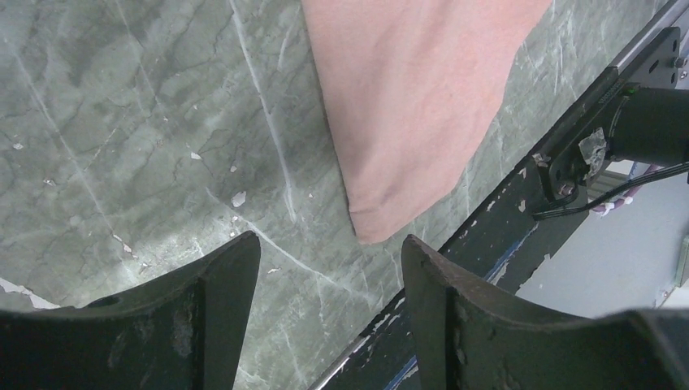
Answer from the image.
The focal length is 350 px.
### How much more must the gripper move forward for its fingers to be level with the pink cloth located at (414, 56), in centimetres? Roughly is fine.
about 10 cm

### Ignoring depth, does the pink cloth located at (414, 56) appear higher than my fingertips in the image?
yes

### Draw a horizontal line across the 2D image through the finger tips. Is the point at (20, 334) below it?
yes

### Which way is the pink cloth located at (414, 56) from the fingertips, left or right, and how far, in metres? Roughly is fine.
right 0.04 m

